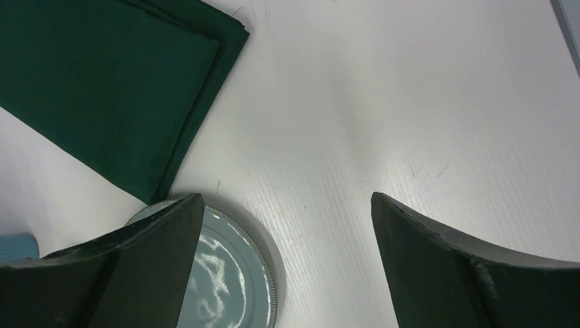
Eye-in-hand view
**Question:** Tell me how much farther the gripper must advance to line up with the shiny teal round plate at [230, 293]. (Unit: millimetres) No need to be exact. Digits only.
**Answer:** 20

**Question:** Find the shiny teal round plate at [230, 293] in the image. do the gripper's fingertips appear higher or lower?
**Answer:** higher

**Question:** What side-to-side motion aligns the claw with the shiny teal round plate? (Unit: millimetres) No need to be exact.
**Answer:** left by 66

